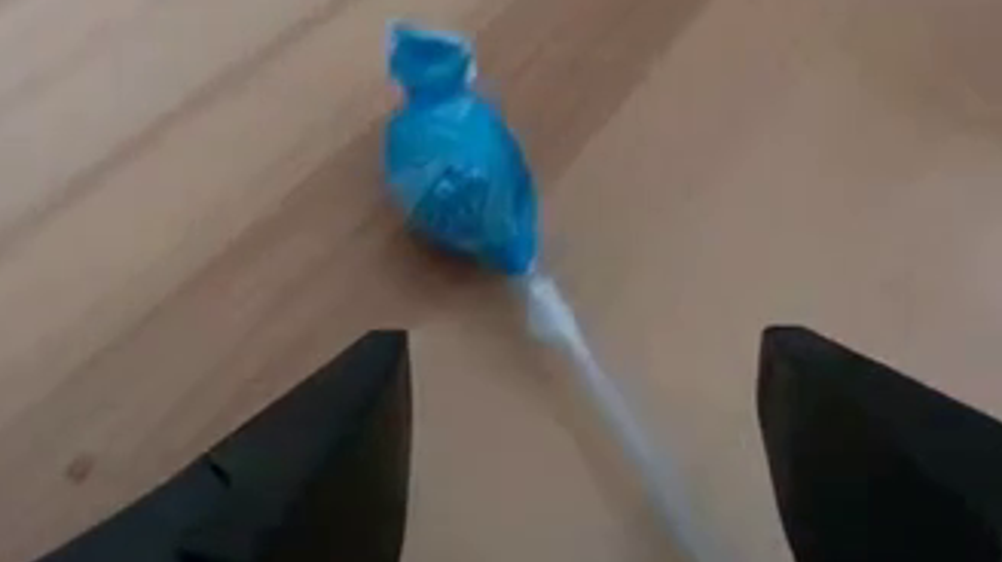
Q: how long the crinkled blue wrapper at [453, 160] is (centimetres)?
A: 3.0 centimetres
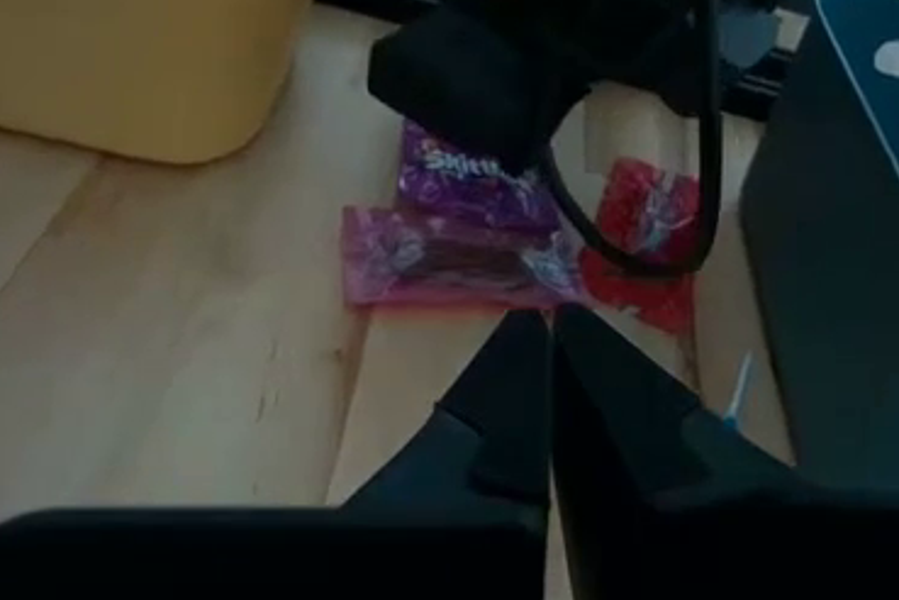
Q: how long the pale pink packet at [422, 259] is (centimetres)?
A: 10.8 centimetres
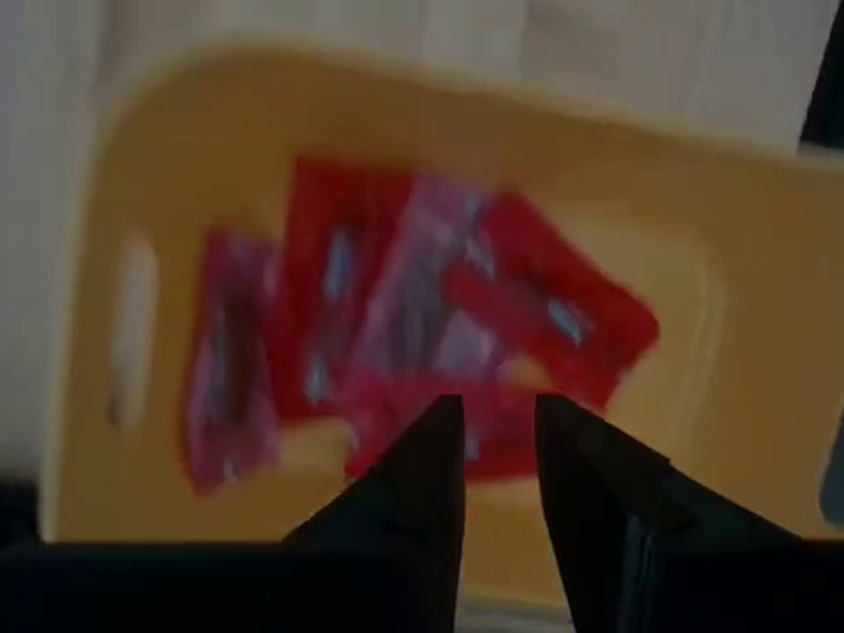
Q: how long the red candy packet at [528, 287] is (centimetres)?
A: 9.9 centimetres
